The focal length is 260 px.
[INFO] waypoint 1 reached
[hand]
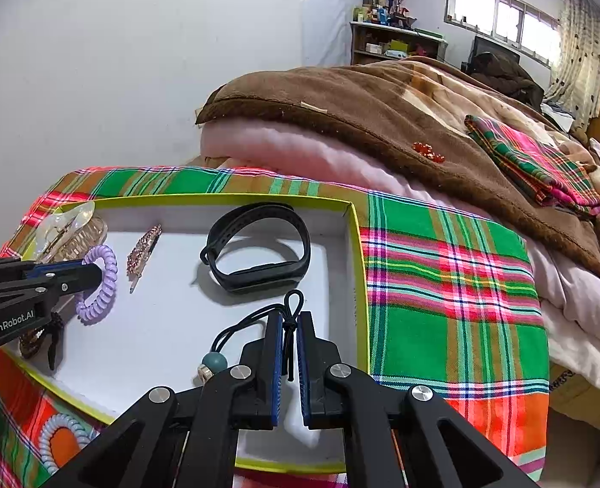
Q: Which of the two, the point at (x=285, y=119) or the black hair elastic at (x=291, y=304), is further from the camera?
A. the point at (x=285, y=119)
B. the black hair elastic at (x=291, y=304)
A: A
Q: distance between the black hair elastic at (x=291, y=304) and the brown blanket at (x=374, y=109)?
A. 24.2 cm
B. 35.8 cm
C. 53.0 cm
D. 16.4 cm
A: B
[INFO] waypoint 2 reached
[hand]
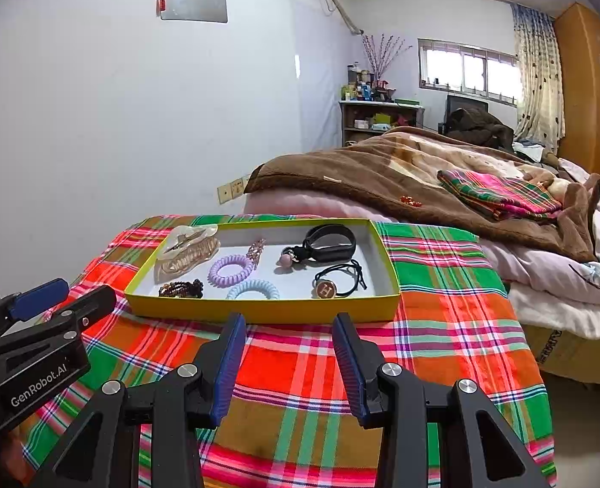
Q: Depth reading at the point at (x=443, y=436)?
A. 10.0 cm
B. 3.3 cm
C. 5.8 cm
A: C
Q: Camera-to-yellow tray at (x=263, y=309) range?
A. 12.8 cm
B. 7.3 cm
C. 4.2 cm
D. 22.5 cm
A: D
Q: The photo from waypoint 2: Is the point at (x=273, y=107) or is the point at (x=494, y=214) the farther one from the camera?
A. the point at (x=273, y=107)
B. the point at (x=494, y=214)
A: A
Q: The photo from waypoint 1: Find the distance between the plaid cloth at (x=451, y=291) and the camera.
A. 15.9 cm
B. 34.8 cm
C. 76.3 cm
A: A
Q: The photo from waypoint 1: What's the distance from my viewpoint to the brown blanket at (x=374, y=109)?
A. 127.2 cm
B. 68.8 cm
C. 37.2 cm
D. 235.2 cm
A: C
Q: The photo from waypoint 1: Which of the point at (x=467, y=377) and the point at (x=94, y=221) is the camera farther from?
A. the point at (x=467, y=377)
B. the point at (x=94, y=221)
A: B
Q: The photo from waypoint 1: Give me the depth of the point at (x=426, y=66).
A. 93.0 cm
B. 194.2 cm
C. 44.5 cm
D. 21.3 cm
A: A
